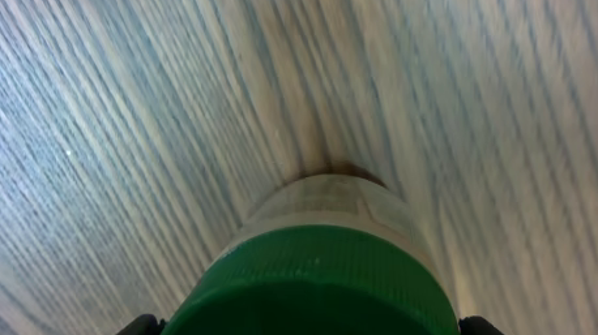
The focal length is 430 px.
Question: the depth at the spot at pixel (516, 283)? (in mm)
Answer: Depth: 170 millimetres.

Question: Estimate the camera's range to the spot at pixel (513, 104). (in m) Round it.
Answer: About 0.15 metres.

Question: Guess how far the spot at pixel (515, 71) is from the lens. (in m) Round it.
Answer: About 0.14 metres.

